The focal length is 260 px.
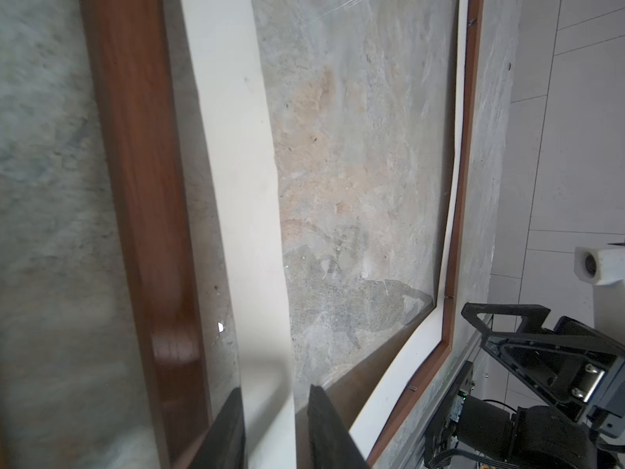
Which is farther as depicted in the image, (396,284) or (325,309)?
(396,284)

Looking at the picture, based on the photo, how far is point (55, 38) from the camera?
2.37 inches

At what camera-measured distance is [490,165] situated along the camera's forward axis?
489mm

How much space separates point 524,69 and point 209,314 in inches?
28.99

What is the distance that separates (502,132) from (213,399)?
2.020 feet

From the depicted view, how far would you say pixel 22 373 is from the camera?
0.057 meters

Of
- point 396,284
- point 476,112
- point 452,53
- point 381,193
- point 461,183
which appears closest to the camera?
point 381,193

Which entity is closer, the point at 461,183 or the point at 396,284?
the point at 396,284

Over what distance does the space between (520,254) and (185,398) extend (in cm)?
73.0

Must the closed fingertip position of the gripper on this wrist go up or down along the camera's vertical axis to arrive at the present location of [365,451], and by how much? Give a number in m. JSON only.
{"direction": "down", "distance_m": 0.103}

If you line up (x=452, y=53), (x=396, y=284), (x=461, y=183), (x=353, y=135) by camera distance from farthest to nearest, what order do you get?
(x=461, y=183), (x=452, y=53), (x=396, y=284), (x=353, y=135)

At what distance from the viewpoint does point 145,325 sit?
75 millimetres

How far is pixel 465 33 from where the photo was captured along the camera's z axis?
30.1cm

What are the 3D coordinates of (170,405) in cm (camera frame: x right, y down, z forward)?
(-4.9, 5.5, 8.1)

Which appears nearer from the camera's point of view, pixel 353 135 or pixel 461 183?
pixel 353 135

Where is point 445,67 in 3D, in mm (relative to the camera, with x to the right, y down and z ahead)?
(123, -147, 275)

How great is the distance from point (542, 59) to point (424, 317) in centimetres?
56.1

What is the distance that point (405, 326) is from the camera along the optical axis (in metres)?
0.265

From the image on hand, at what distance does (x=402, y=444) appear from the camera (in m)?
0.282

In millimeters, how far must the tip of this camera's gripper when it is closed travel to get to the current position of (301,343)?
56

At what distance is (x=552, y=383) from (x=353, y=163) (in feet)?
0.822

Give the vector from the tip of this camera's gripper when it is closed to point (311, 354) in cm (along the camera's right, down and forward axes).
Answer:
(1.2, 1.2, 6.4)

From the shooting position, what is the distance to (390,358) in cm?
24.4

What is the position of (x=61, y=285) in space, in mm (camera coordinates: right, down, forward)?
(-69, 13, 63)

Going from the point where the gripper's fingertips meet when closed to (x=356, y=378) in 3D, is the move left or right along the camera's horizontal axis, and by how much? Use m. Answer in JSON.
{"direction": "right", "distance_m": 0.045}

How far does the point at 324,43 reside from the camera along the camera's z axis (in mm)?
141

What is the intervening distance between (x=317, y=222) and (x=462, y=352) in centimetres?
43.2
